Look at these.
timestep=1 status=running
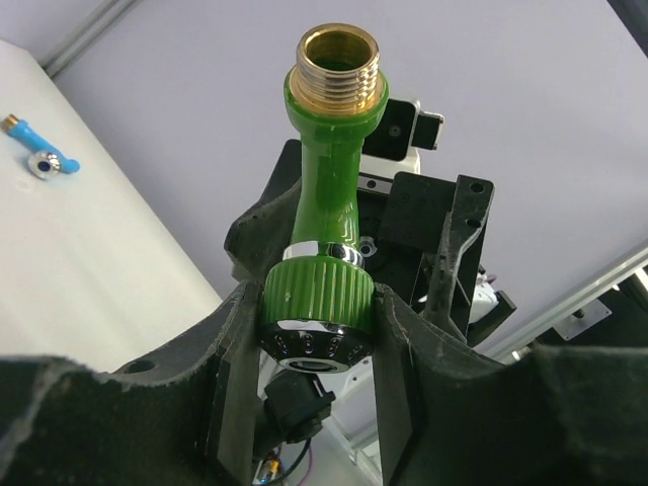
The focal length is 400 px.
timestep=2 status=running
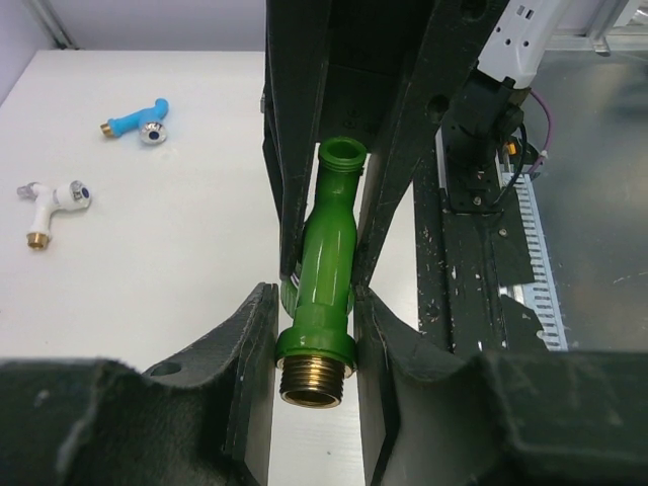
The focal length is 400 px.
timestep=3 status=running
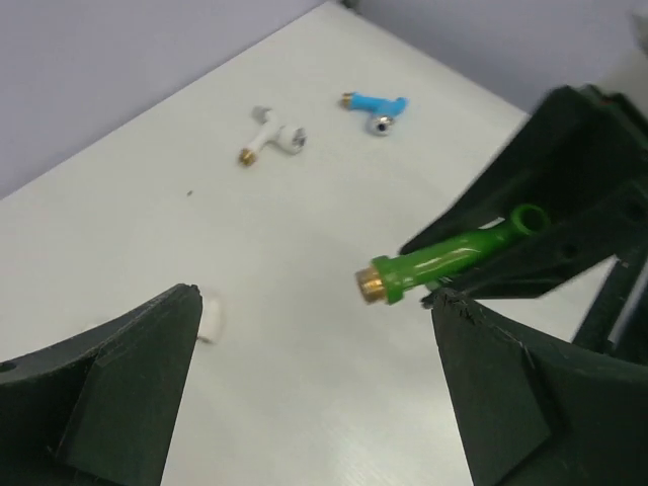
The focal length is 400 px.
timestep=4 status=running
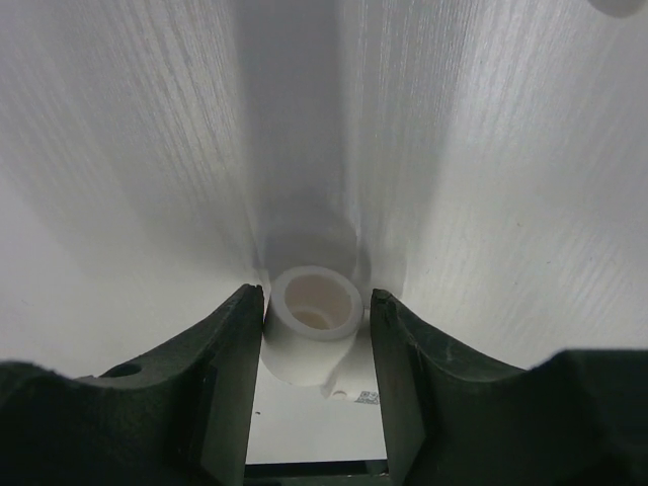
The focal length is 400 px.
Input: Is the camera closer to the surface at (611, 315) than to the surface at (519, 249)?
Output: no
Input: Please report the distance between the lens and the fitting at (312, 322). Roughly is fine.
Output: 135 mm
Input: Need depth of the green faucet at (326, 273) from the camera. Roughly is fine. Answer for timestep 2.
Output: 139 mm
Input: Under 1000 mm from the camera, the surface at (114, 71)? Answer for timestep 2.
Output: yes
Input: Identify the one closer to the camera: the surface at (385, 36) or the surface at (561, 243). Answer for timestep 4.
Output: the surface at (385, 36)
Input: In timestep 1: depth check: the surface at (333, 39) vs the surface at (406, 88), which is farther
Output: the surface at (406, 88)
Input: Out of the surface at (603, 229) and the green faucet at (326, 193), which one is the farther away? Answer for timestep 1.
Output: the surface at (603, 229)
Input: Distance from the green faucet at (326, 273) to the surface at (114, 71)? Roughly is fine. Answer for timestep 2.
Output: 756 mm
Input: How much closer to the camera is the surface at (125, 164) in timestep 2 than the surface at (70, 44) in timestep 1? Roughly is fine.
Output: 190 mm
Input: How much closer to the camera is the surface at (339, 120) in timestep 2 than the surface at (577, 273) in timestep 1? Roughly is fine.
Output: 609 mm
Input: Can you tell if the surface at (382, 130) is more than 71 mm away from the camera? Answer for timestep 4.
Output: yes
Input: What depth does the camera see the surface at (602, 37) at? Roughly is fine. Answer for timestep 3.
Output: 605 mm
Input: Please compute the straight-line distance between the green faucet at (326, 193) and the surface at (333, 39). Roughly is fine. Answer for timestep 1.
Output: 46 mm
